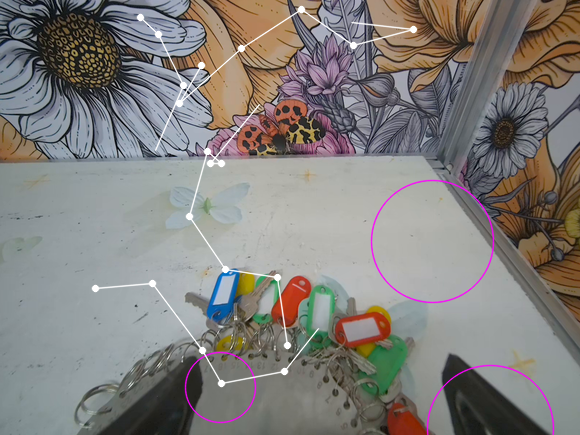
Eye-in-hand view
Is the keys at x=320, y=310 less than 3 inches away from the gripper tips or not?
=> no
